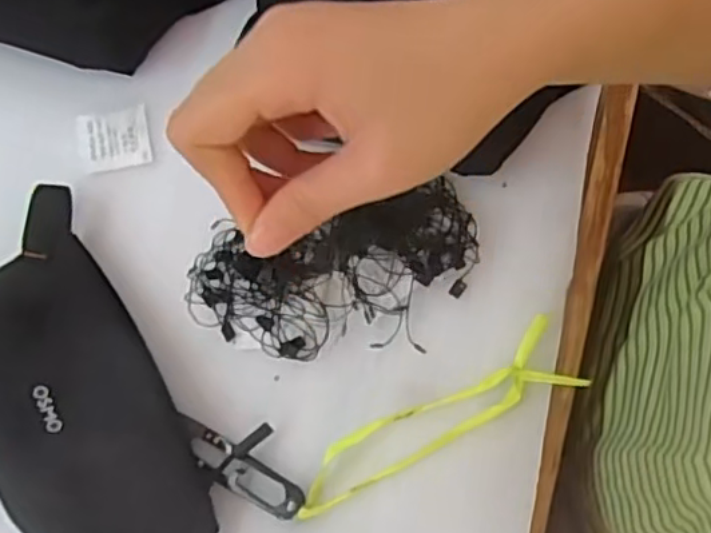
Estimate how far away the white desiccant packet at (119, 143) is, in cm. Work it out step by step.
Endpoints: (78, 148), (150, 134)
Actual span ~ 4.5 cm
Apparent span = sqrt((150 - 78)**2 + (148 - 134)**2) = 73 px
Focal length ~ 770 px
Depth = focal length * actual span / apparent span = 770 * 4.5 / 73 = 47.5 cm
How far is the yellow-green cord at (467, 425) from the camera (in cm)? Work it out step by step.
Endpoints: (297, 518), (587, 379)
Actual span ~ 17.4 cm
Apparent span = sqrt((587 - 297)**2 + (518 - 379)**2) = 322 px
Depth = focal length * actual span / apparent span = 770 * 17.4 / 322 = 41.6 cm
